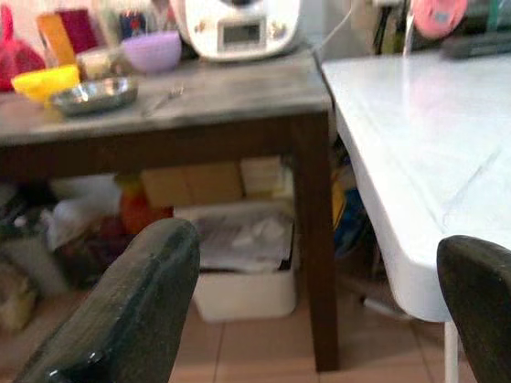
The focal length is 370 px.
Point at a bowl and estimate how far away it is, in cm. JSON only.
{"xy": [151, 52], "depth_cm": 85.4}
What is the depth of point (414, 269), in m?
0.217
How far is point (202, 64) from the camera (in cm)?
94.6
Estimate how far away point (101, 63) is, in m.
0.884
